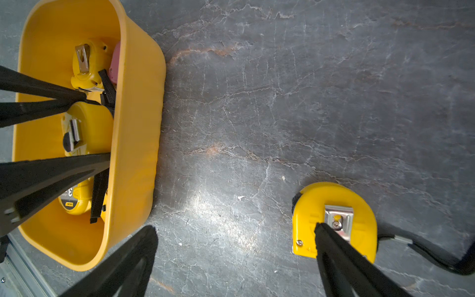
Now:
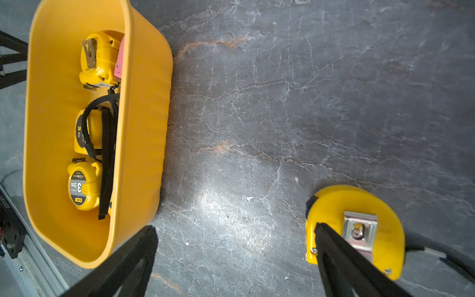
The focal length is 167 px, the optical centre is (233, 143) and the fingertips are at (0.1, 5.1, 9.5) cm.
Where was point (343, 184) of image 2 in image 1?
[325, 181]
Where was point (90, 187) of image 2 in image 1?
[81, 191]
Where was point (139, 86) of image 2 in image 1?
[134, 91]
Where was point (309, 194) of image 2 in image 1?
[295, 191]
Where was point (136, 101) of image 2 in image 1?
[130, 106]
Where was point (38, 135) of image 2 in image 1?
[27, 139]
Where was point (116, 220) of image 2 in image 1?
[111, 222]
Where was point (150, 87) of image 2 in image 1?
[144, 92]
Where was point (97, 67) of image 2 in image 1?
[90, 72]
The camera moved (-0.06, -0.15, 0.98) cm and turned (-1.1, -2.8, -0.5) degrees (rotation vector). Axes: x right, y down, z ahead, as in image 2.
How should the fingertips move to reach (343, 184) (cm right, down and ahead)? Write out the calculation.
Same point in image 1: (325, 181)
Lens distortion: small
Without the rotation = (325, 181) rotated by (1.1, 2.8, 0.5) degrees = (335, 180)
Disparity in x = 335 - 343 = -8 px, too small to triangulate
Estimated depth ≈ 13.0 cm
Right of the camera ≈ 8.6 cm
Down from the camera ≈ 3.0 cm
From the fingertips = (right, down, depth) - fingertips = (8.6, 3.0, 13.0) - (0.1, 5.1, 9.5) = (8.5, -2.1, 3.5) cm
If I closed now, would that point be between the fingertips? no
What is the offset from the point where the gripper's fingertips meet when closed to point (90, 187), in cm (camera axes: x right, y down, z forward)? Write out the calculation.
Same point in image 1: (81, 191)
Lens distortion: small
Without the rotation = (81, 191) rotated by (1.1, 2.8, 0.5) degrees = (96, 184)
Disparity in x = 96 - 90 = 6 px, too small to triangulate
Estimated depth ≈ 20.2 cm
Right of the camera ≈ -17.5 cm
Down from the camera ≈ 5.0 cm
From the fingertips = (right, down, depth) - fingertips = (-17.5, 5.0, 20.2) - (0.1, 5.1, 9.5) = (-17.6, -0.1, 10.7) cm
If I closed now, would that point be between the fingertips? no
